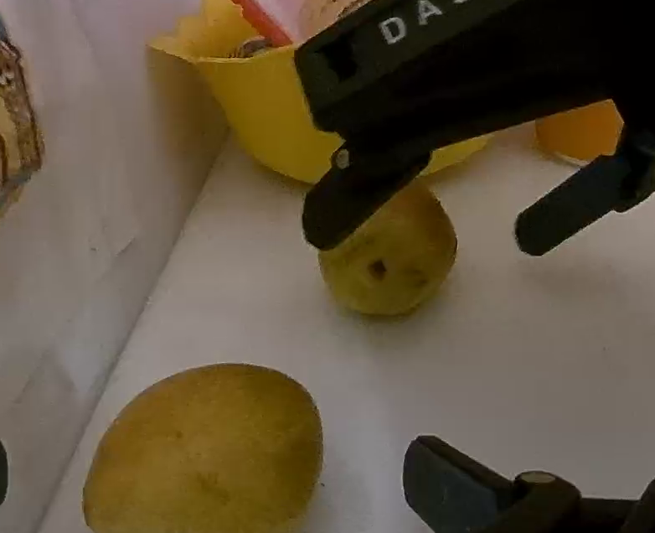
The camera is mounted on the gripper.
* **the yellow bowl at 268,128 range from camera:** 0.299 m
* **the white table at 578,380 depth (from camera):** 0.202 m
* **larger camera distance the yellow oval fruit at 205,476 or the duller brownish-green fruit at 389,266:** The duller brownish-green fruit
* **camera-to-point at 43,33 distance:** 0.198 m
